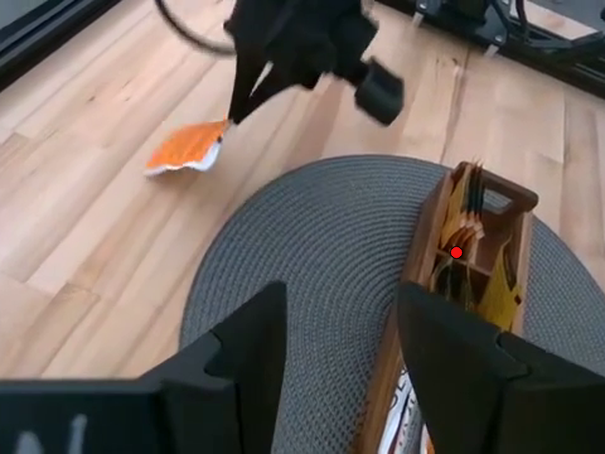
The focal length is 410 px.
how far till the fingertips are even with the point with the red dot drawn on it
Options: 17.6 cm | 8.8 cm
17.6 cm

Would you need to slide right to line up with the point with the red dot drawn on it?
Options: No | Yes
Yes

